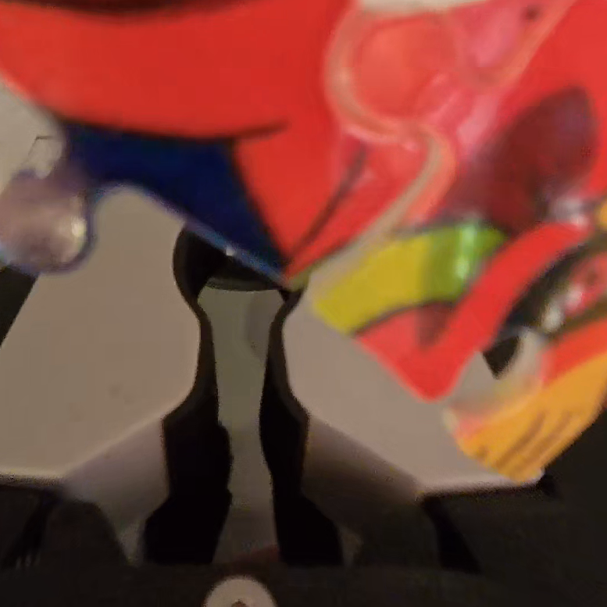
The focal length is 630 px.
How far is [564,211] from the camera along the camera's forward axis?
34 mm

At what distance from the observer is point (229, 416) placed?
0.160 meters

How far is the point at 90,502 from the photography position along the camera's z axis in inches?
2.68

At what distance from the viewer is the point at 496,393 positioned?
1.57 inches

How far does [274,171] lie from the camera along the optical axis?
2.8 centimetres

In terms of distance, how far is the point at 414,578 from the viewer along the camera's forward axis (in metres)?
0.059

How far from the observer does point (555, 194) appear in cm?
3.3

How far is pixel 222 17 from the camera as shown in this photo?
0.081 feet

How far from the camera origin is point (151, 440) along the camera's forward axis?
2.78 inches
